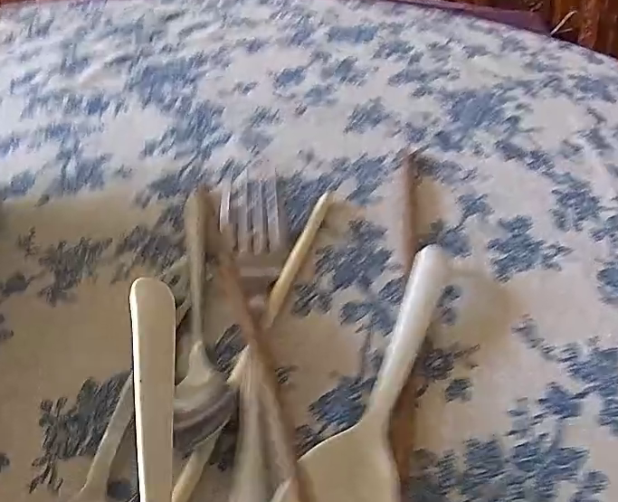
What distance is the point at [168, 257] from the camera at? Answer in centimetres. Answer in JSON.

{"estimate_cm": 23.6}

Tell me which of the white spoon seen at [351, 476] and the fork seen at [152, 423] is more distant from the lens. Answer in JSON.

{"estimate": "white spoon"}

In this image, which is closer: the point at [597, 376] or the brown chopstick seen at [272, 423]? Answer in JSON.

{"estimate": "brown chopstick seen at [272, 423]"}

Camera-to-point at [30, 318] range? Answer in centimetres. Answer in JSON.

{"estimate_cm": 20.6}

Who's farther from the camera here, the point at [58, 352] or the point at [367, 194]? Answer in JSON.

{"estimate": "point at [367, 194]"}

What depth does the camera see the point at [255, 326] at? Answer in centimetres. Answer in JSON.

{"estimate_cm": 20.4}

